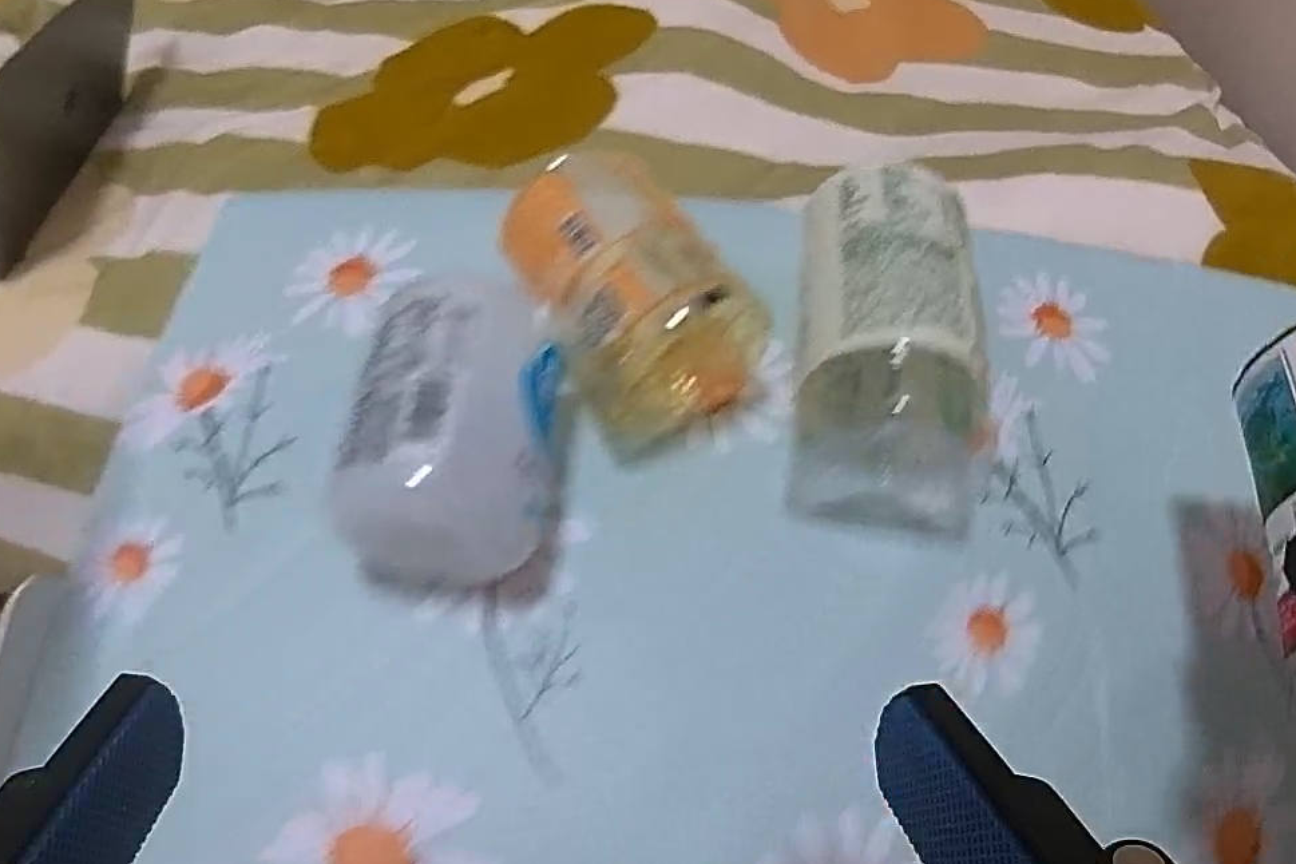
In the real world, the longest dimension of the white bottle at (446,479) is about nine centimetres.
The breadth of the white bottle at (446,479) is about six centimetres.
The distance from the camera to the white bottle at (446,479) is twenty-one centimetres.
